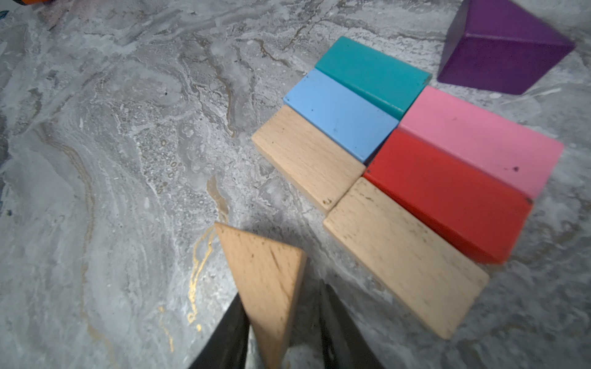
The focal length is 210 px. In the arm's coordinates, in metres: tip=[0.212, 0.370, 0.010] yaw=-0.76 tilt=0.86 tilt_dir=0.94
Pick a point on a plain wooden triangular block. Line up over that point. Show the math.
Plain wooden triangular block: at (266, 271)
Where the gripper would land: (287, 298)
Gap right in the picture ~ -0.005 m
Gap up in the picture ~ 0.010 m
Picture right, in the arm's axes = (cos(yaw), sin(yaw)) = (cos(-0.76), sin(-0.76)) = (0.725, -0.689)
Picture up, in the arm's axes = (-sin(yaw), cos(yaw)) = (0.689, 0.725)
Move = gap right * picture right + gap up * picture up = -0.005 * (0.725, -0.689) + 0.010 * (0.689, 0.725) = (0.003, 0.011) m
Goal = tip + move = (0.212, 0.370) + (0.003, 0.011) = (0.215, 0.381) m
Distance to move = sqrt(0.003**2 + 0.011**2) = 0.011 m
Already lined up (within 0.02 m)? 0.011 < 0.02, so yes
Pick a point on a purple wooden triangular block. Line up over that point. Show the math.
Purple wooden triangular block: at (499, 48)
Where the gripper would land: (287, 298)
Gap right in the picture ~ 0.107 m
Gap up in the picture ~ 0.104 m
Picture right, in the arm's axes = (cos(yaw), sin(yaw)) = (cos(-0.76), sin(-0.76)) = (0.725, -0.689)
Picture up, in the arm's axes = (-sin(yaw), cos(yaw)) = (0.689, 0.725)
Move = gap right * picture right + gap up * picture up = 0.107 * (0.725, -0.689) + 0.104 * (0.689, 0.725) = (0.149, 0.002) m
Goal = tip + move = (0.212, 0.370) + (0.149, 0.002) = (0.361, 0.372) m
Distance to move = sqrt(0.149**2 + 0.002**2) = 0.149 m
Already lined up (within 0.02 m)? 0.149 >= 0.02, so no
